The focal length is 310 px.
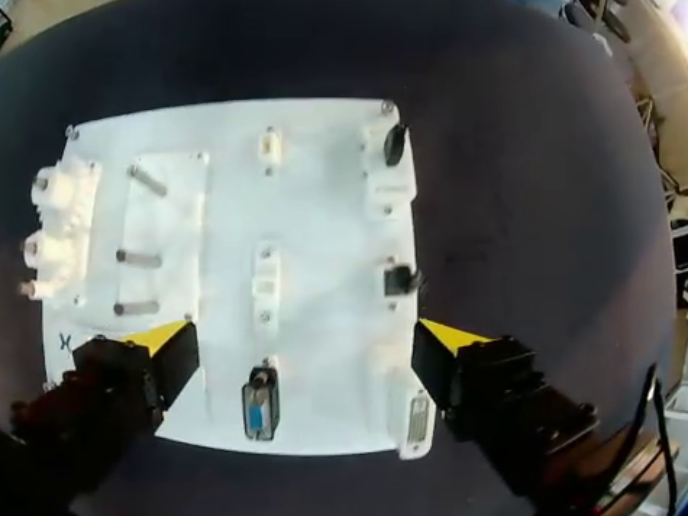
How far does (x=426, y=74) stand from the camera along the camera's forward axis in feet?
0.728

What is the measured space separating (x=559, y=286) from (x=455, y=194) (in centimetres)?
12.3

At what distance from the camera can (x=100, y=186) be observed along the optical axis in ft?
0.592

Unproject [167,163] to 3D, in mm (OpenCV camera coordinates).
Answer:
(-125, -65, 185)

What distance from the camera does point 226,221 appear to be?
188mm

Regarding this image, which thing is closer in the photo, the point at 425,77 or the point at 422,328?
the point at 422,328

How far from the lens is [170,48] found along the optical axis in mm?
204

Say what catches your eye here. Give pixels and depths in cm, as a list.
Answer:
- multi-pin connector (419, 421): 12.6 cm
- black connector (261, 406): 13.6 cm

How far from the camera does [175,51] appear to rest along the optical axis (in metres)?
0.204

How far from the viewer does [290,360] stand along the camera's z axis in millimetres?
182

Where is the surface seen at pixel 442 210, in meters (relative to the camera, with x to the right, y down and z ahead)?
(0.070, -0.032, 0.207)

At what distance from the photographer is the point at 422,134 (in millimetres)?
213

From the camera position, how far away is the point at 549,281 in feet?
0.687

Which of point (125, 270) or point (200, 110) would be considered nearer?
point (125, 270)

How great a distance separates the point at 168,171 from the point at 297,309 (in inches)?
5.15

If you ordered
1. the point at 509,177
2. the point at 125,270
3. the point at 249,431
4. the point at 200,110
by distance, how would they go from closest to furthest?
the point at 249,431
the point at 125,270
the point at 200,110
the point at 509,177

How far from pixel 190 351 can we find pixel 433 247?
0.528 feet

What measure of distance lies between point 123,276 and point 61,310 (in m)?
0.080
